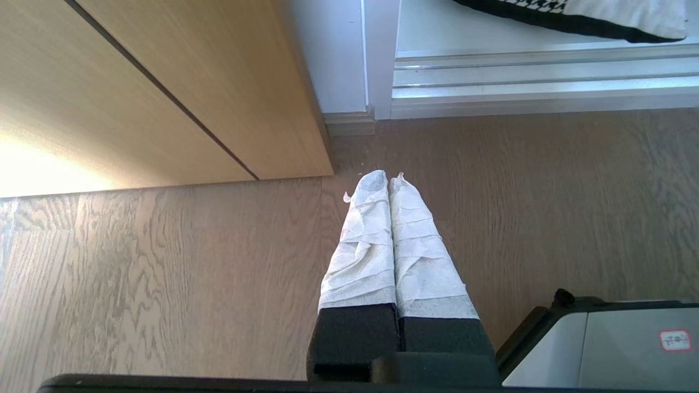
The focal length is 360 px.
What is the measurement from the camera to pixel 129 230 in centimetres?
74.4

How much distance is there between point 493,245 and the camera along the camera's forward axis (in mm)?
717

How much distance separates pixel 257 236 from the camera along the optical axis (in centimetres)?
73.4

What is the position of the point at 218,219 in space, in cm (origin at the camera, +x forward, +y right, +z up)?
(74.4, -27.2, -3.8)

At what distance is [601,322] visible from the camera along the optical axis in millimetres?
427

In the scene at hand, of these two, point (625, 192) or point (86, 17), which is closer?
point (86, 17)

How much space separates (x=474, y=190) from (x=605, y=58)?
376 millimetres

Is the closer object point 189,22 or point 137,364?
point 189,22

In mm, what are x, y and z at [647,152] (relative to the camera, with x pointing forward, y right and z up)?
(744, 630, 103)

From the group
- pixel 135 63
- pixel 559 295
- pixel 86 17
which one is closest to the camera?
pixel 86 17

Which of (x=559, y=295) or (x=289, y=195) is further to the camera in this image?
(x=289, y=195)

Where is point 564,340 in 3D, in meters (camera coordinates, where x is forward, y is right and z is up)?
(0.432, 0.264, -0.171)

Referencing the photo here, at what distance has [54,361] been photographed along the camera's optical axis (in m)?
0.695

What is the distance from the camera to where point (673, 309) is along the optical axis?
0.422 meters

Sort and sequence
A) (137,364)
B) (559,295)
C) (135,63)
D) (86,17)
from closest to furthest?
1. (86,17)
2. (135,63)
3. (559,295)
4. (137,364)

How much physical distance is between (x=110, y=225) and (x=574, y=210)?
0.967 m

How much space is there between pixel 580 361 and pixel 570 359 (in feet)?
0.034

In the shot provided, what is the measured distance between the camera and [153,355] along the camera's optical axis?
27.02 inches

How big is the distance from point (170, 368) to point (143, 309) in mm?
127

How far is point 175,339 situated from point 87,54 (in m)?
0.545

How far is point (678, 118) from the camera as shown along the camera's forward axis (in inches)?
29.81

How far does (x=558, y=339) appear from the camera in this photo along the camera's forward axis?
1.423 feet

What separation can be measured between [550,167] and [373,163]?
0.374 metres
